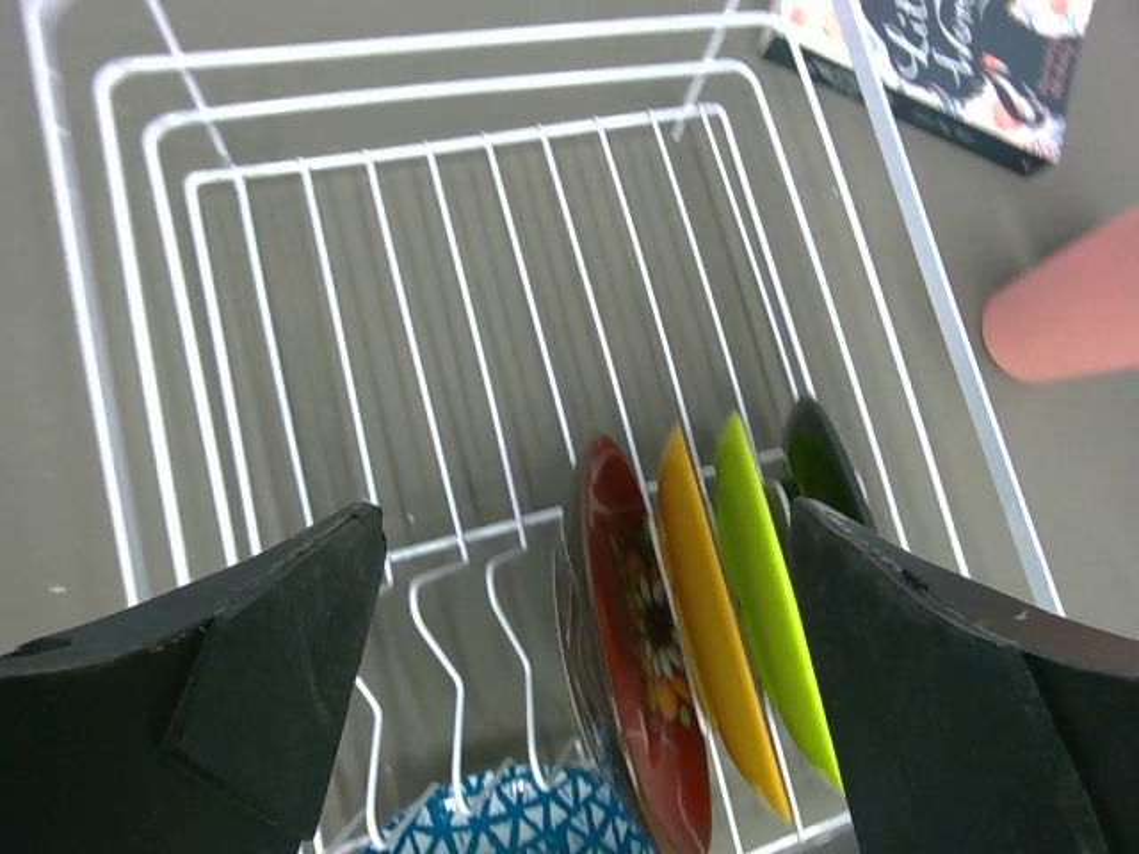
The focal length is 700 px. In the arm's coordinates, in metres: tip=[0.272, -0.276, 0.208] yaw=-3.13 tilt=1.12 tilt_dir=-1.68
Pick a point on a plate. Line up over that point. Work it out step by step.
Plate: at (725, 680)
Spot straight below the gripper: (491, 560)
Error right in the picture ≈ 0.058 m
Error up in the picture ≈ -0.042 m
Picture right, in the arm's axes = (cos(yaw), sin(yaw)) = (cos(-3.13), sin(-3.13)) = (-1.000, -0.012)
Picture up, in the arm's axes = (-sin(yaw), cos(yaw)) = (0.012, -1.000)
Move = error right × picture right + error up × picture up = 0.058 × (-1.000, -0.012) + (-0.042) × (0.012, -1.000) = (-0.059, 0.041) m
New position = tip + move = (0.272, -0.276) + (-0.059, 0.041) = (0.213, -0.235) m
Distance to move = √((-0.059)² + 0.041²) = 0.072 m
Lined up to begin with (within 0.02 m)? 0.072 ≥ 0.02, so no
